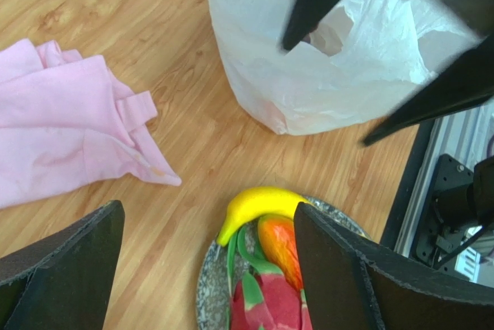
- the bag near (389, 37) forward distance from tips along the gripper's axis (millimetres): 237
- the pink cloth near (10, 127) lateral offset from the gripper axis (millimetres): 225 left
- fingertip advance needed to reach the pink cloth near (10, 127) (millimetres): 213
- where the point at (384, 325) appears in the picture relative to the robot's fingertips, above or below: below
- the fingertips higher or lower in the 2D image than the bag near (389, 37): lower
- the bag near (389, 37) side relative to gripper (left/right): right
